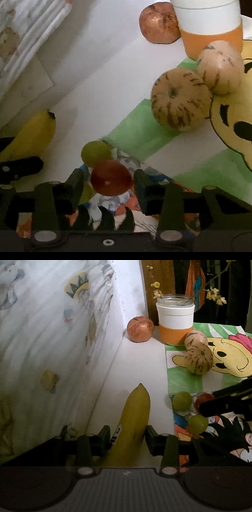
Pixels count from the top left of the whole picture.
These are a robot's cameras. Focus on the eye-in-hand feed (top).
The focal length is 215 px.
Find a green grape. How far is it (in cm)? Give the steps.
Pixel: (96, 152)
Edge pixels: (82, 159), (110, 146)
Span in the image = √((110 − 82)² + (159 − 146)²) = 31 px
Real span ≈ 2.8 cm
Distance from the camera = focal length × real span ÷ span in the image = 215 × 2.8 ÷ 31 = 19.4 cm
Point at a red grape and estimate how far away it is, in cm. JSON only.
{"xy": [112, 177], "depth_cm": 13.8}
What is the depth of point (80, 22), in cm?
26.3
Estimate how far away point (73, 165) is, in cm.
21.0
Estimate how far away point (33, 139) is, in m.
0.206
